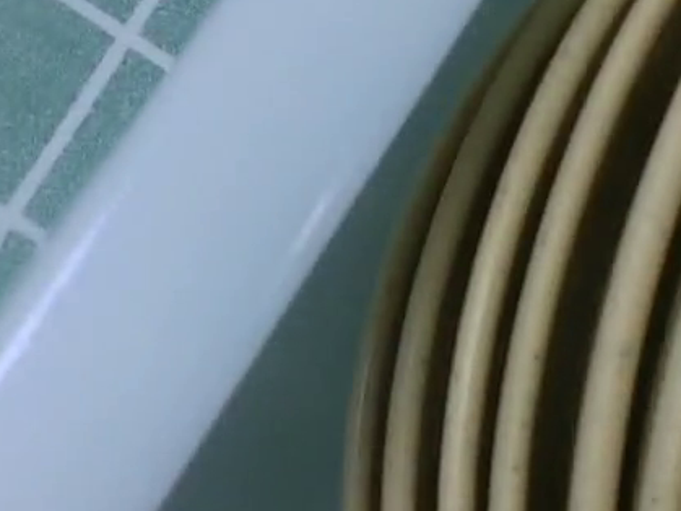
Operator: I need to know: is the spot at column 659, row 300 over 5 cm from the camera?
Robot: Yes.
Operator: Give me the depth of the spot at column 514, row 96. Use cm.
Robot: Roughly 15.0 cm.
Operator: which is deeper the spot at column 603, row 487 or the spot at column 459, row 165
Robot: The spot at column 459, row 165.
Operator: Which object lies further away from the lens, the spot at column 62, row 152 or the spot at column 397, row 401?
Robot: The spot at column 62, row 152.
Operator: What is the depth value of the spot at column 527, row 88 in cm?
Robot: Roughly 15.2 cm.
